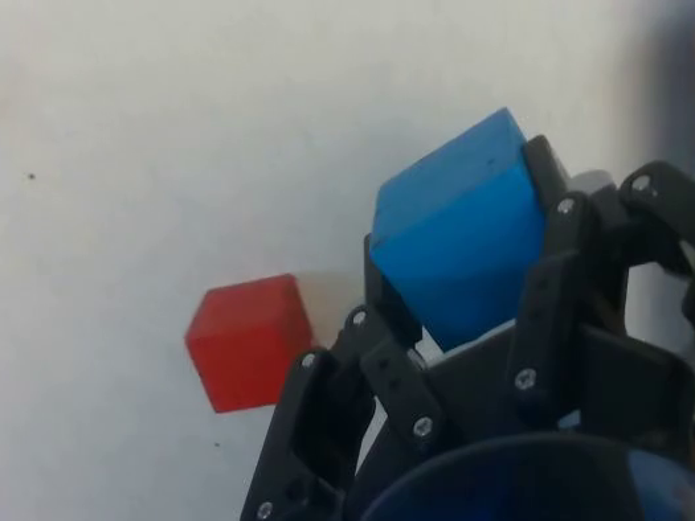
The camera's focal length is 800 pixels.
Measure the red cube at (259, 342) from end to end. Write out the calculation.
Real span ≈ 6.7 cm
Opposite edges: (191, 356), (312, 332)
Span in the image = sqrt((312 - 191)^2 + (356 - 332)^2) = 123 px
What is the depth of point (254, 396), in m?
0.41
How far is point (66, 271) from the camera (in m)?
0.43
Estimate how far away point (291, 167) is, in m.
0.39
